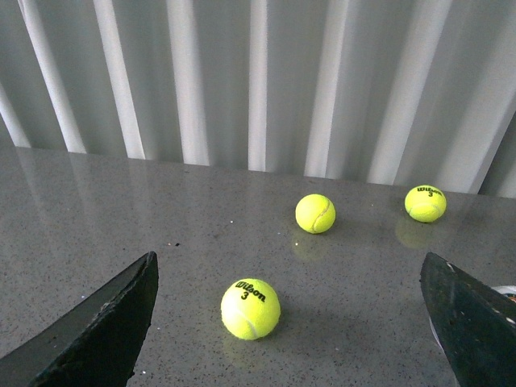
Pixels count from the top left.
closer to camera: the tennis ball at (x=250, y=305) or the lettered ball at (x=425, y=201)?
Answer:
The tennis ball.
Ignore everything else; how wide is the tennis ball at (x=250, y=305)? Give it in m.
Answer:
0.066 m.
